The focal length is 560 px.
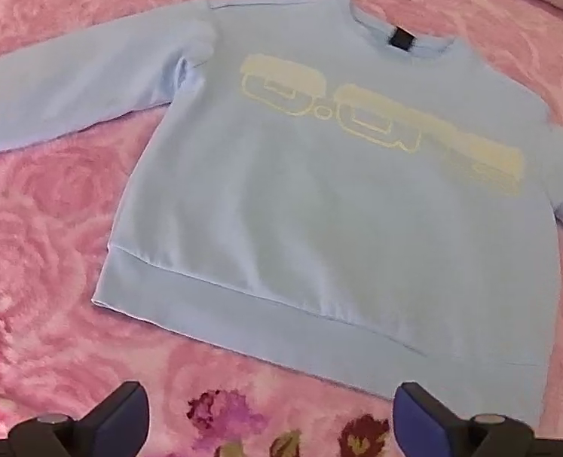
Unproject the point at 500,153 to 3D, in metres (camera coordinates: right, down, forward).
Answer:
(0.267, -0.094, 0.647)

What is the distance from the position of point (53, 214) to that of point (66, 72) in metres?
0.187

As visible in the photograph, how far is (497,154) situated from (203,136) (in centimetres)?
35.1

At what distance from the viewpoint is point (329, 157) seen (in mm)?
582

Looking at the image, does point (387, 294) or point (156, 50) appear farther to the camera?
point (156, 50)

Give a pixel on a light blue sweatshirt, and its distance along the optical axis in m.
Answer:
(329, 214), 0.541 m

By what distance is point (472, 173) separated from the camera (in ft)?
2.020

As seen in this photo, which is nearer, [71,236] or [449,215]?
[71,236]

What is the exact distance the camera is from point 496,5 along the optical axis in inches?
33.41

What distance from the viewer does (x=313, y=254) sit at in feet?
1.674

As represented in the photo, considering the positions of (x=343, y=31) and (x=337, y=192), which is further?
(x=343, y=31)

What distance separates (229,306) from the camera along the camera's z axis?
469 millimetres

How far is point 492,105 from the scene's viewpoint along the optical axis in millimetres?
694

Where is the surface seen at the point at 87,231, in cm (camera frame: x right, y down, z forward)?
(-17.4, 0.1, 48.4)

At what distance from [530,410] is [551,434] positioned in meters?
0.041

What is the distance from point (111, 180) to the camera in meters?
0.522

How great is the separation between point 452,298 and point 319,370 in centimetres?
15.5

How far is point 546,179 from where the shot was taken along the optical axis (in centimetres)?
63.3

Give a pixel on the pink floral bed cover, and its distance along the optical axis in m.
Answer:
(41, 2), 0.651 m
